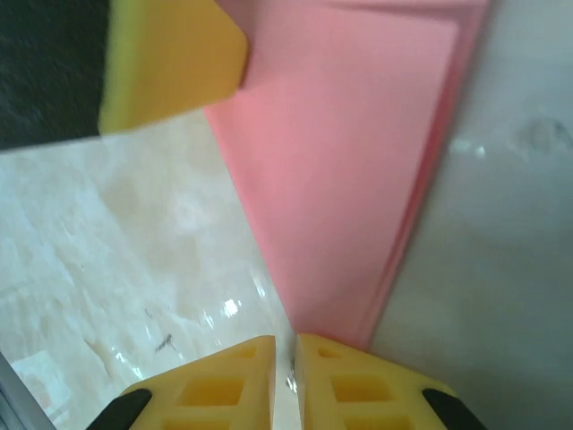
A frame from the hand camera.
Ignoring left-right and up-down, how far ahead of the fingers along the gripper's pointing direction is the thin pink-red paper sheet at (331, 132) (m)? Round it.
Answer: Estimated 0.01 m.
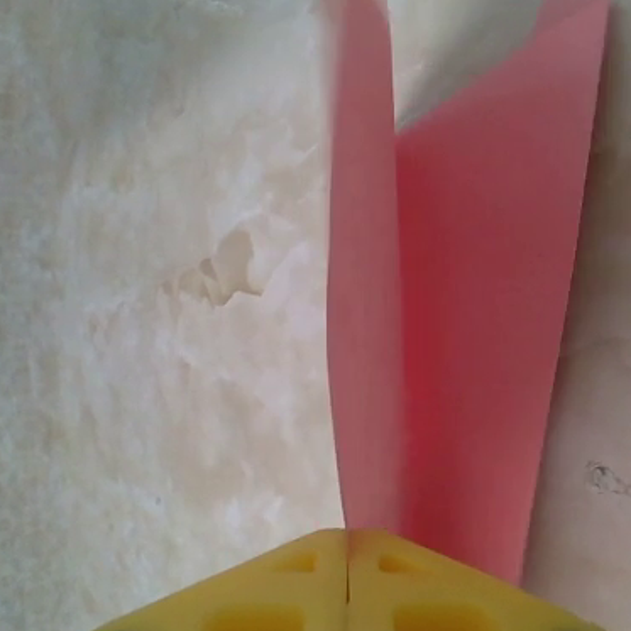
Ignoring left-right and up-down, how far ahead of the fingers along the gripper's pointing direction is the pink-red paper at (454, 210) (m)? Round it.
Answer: Estimated 0.09 m.
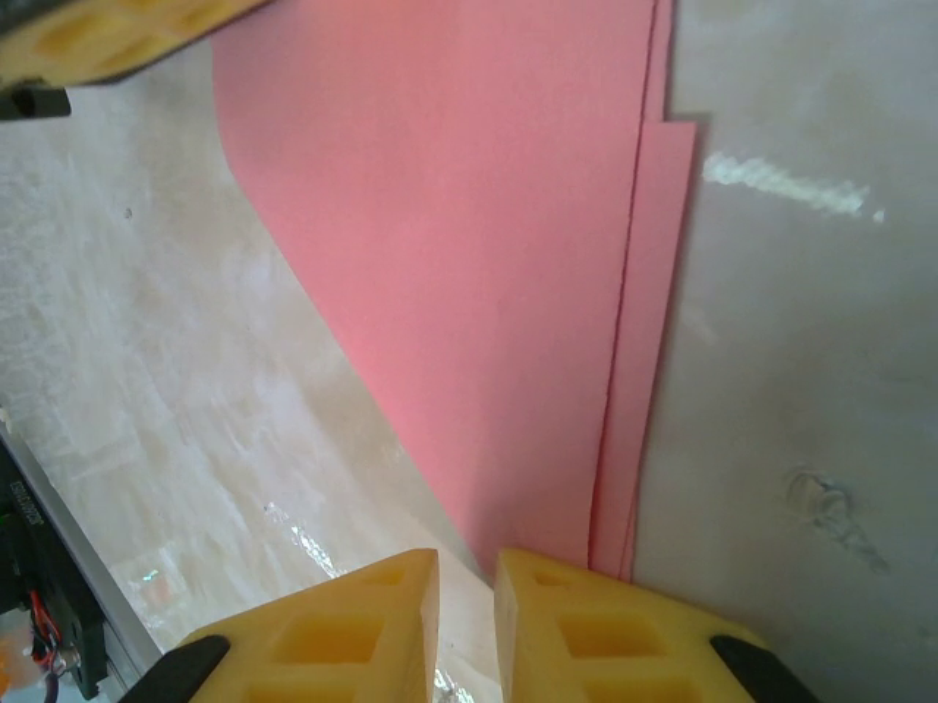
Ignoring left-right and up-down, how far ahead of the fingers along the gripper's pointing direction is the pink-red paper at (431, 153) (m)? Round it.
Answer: Estimated 0.02 m.
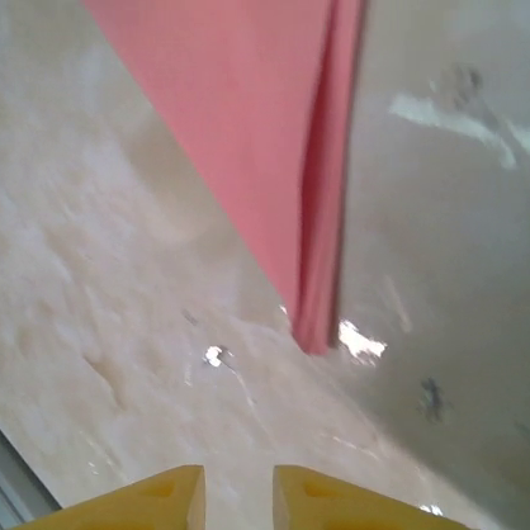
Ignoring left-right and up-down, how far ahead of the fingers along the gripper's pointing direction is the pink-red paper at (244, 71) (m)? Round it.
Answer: Estimated 0.05 m.
